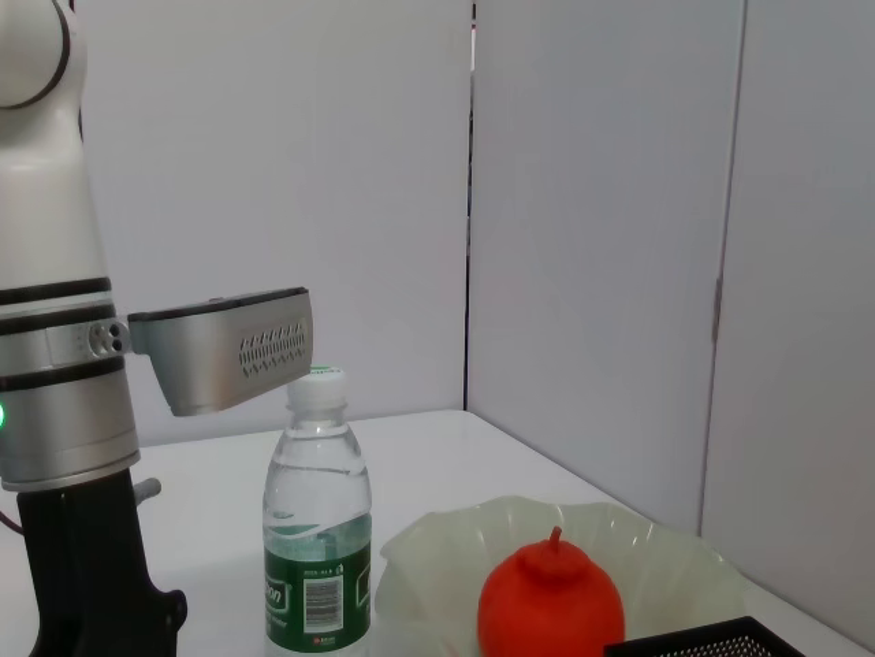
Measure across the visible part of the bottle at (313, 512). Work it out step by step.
Real span ≈ 5.7 cm
Endpoints: (263, 512), (369, 512)
Apparent span = 369 − 263 = 106 px
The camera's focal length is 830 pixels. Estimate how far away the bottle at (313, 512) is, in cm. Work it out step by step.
Distance = focal length × real span / apparent span = 830 × 5.7 / 106 = 44.6 cm
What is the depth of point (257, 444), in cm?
85.4
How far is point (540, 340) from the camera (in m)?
0.828
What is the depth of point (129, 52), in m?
0.763
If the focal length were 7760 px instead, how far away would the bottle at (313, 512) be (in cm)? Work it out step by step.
Distance = focal length × real span / apparent span = 7760 × 5.7 / 106 = 417.3 cm
